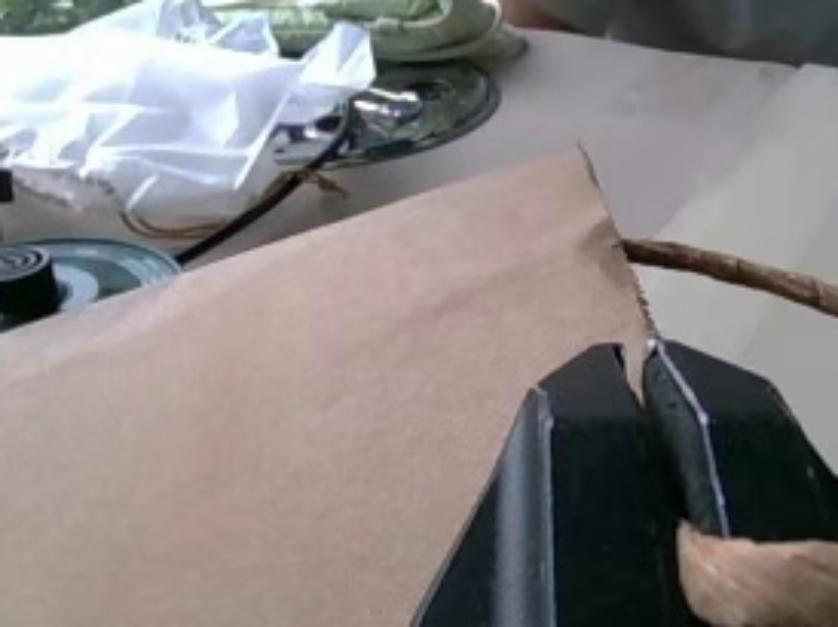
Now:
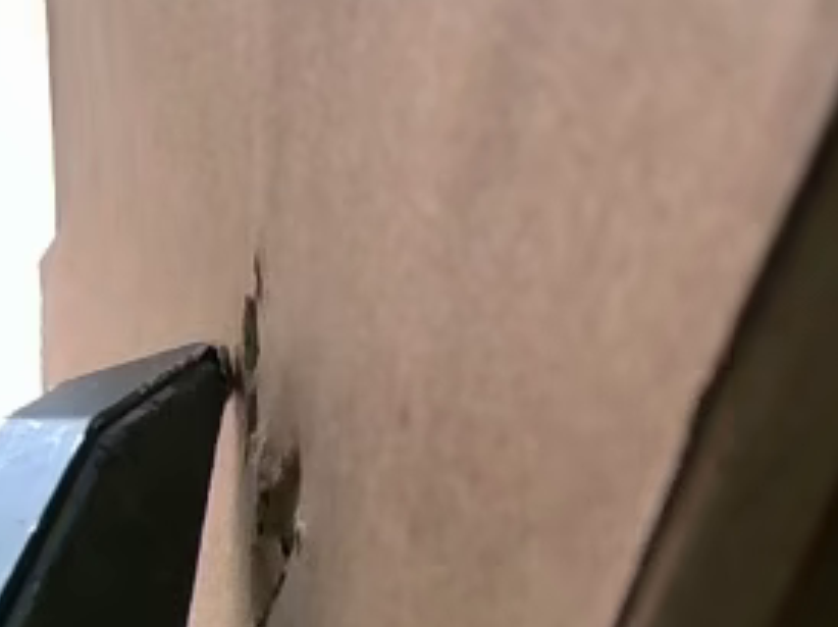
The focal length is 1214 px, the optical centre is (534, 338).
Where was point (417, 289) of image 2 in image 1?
out of view
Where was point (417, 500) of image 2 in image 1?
out of view
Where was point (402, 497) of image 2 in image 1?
out of view
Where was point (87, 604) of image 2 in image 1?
out of view
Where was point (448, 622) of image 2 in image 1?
out of view
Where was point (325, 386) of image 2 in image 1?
out of view
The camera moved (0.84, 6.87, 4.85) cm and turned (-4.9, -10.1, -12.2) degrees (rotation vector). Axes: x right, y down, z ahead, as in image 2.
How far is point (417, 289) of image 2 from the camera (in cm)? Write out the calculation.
Match in image 1: out of view, so can't triangulate
Estimated depth ≈ 6.5 cm
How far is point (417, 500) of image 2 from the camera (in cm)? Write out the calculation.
Match in image 1: out of view, so can't triangulate
Estimated depth ≈ 6.5 cm
